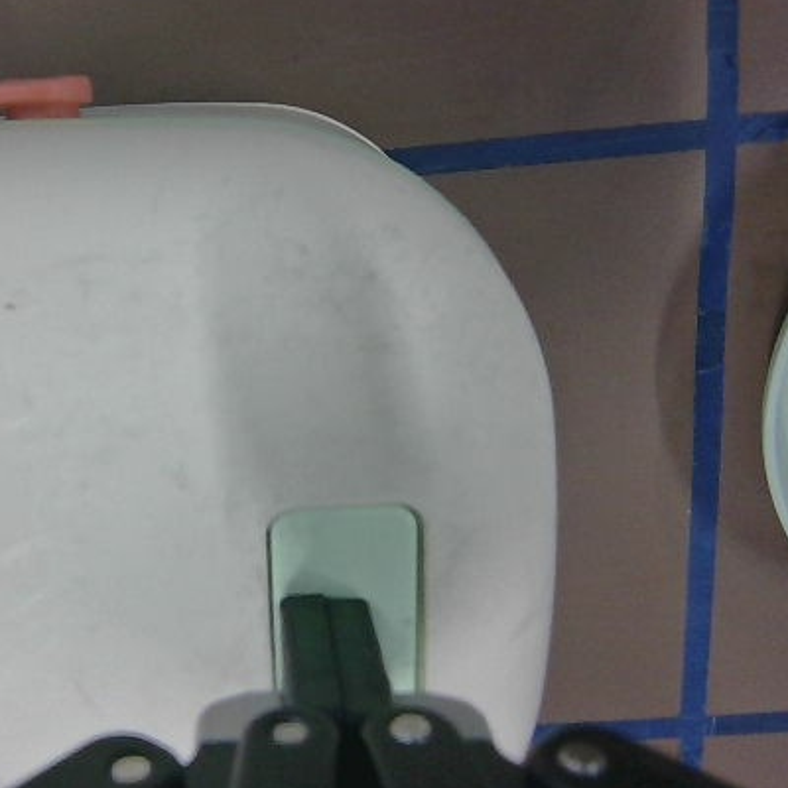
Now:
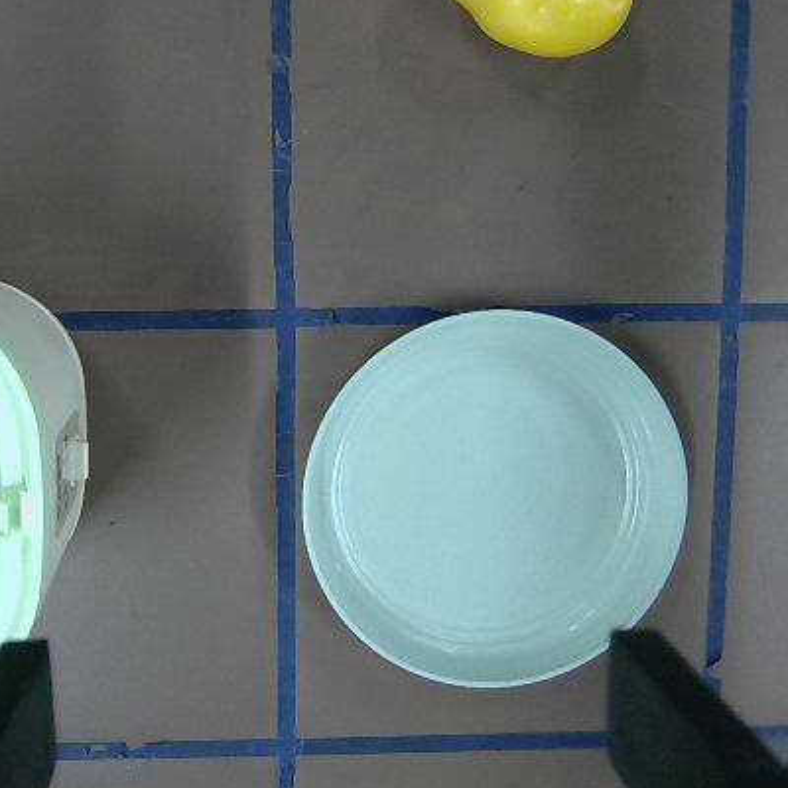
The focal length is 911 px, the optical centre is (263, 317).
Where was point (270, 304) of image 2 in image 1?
[698, 111]
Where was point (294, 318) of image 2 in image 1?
[735, 130]
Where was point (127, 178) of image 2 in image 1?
out of view
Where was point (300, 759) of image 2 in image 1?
[710, 740]
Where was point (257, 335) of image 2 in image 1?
[674, 163]
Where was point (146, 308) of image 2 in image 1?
[501, 134]
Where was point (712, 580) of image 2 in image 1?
out of view
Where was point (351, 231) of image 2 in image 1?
out of view
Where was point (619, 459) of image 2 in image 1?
out of view
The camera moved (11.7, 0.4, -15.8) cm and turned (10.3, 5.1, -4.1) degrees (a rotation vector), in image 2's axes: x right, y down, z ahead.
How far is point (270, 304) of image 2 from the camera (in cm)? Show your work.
Same point in image 1: (698, 111)
Lens distortion: small
Without the rotation = (698, 111) rotated by (-10.3, -5.1, 4.1) degrees = (601, 309)
Shift in x = 601 - 270 = 331 px
Pixels from centre = 601 - 263 = 338 px
Depth = (focal length * move right - pixels from centre * move ahead) / shift = (911 * 11.7 - 338 * (-15.8)) / 331 = (10658.7 - (-5340.4)) / 331 = 15999.1 / 331 = 48.3 cm
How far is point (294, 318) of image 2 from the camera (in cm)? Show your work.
Same point in image 1: (735, 130)
Lens distortion: small
Without the rotation = (735, 130) rotated by (-10.3, -5.1, 4.1) degrees = (635, 330)
Shift in x = 635 - 294 = 341 px
Pixels from centre = 635 - 263 = 372 px
Depth = (focal length * move right - pixels from centre * move ahead) / shift = (911 * 11.7 - 372 * (-15.8)) / 341 = (10658.7 - (-5877.6)) / 341 = 16536.3 / 341 = 48.5 cm
